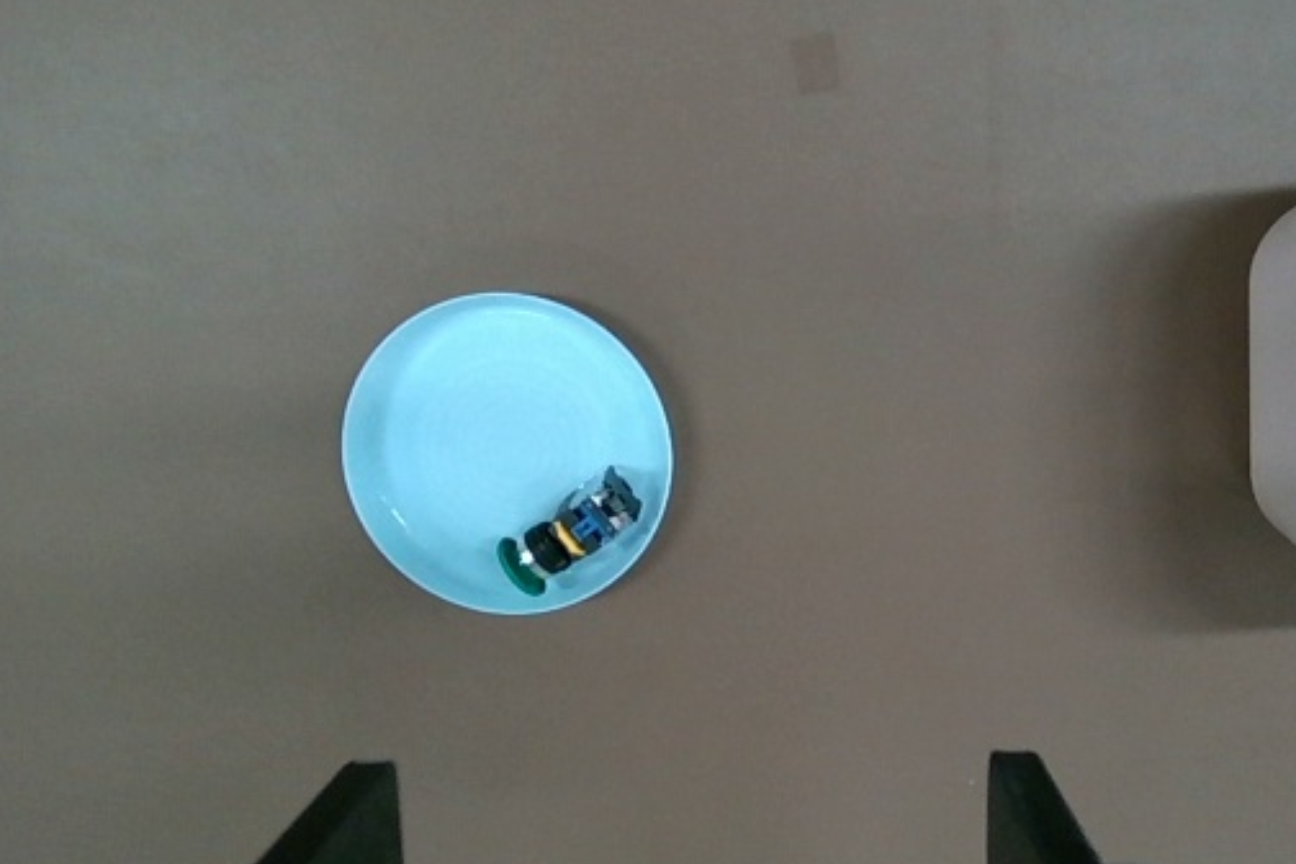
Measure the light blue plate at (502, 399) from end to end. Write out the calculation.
Real span ≈ 18.2 cm
Edges: (343, 453), (672, 453)
Apparent span = 672 − 343 = 329 px
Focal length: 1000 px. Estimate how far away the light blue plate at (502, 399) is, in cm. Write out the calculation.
Depth = focal length × real span / apparent span = 1000 × 18.2 / 329 = 55.3 cm
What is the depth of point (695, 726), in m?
0.604
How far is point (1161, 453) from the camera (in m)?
0.573
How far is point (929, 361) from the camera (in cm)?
56.5
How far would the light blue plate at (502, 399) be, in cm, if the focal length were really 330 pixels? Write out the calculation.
Depth = focal length × real span / apparent span = 330 × 18.2 / 329 = 18.3 cm
